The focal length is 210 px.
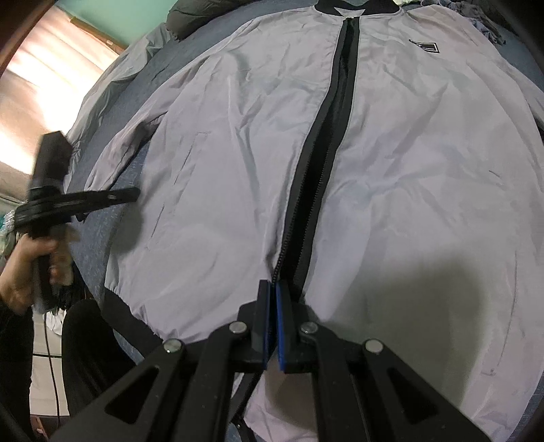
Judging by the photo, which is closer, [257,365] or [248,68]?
[257,365]

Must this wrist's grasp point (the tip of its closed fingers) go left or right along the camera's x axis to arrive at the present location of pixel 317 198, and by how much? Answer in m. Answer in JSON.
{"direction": "right", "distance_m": 0.030}

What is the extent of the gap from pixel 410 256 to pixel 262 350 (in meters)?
0.093

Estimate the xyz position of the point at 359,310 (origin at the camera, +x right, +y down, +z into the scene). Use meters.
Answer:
(0.050, 0.044, 0.106)

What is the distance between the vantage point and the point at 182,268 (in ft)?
0.553

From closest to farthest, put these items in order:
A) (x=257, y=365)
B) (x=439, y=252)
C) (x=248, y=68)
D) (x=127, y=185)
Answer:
(x=257, y=365), (x=439, y=252), (x=248, y=68), (x=127, y=185)

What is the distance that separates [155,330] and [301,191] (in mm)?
183

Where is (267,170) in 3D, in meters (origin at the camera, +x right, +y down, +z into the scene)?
(-0.003, -0.049, 0.161)

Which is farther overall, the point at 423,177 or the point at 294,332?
the point at 423,177

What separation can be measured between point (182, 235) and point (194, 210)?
0.084 feet

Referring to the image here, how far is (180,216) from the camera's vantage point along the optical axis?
189 millimetres

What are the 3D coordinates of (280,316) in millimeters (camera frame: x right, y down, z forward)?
(4, 39, 91)

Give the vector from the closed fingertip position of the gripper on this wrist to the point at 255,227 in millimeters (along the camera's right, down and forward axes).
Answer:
(-12, -40, 23)

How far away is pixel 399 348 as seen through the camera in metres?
0.089

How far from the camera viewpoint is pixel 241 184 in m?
0.168

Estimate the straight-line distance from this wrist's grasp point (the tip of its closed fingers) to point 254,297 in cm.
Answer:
1.7

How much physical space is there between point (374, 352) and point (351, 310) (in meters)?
0.045

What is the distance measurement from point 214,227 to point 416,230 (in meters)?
0.147

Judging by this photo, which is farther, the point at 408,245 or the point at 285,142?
the point at 285,142

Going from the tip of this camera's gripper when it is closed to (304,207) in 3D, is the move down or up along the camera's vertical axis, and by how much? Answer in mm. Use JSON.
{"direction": "up", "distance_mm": 53}

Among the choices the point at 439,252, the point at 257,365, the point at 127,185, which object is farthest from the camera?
the point at 127,185

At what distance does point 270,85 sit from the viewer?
0.633ft

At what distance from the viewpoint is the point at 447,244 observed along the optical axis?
8.8cm

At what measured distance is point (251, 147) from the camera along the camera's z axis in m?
0.175

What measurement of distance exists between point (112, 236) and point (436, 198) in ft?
1.293

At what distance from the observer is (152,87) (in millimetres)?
430

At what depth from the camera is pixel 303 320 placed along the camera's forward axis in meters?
0.090
